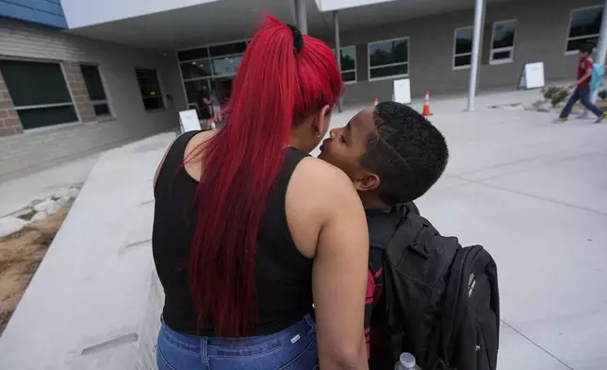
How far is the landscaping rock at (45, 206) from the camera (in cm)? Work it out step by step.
Opposite edges: (36, 212), (58, 201)
Physical span ≈ 34.1 cm
Span in the image = √((58 - 36)² + (212 - 201)²) = 25 px
Focal length ≈ 330 px
Depth = focal length × physical span / span in the image = 330 × 34.1 / 25 = 450.1 cm
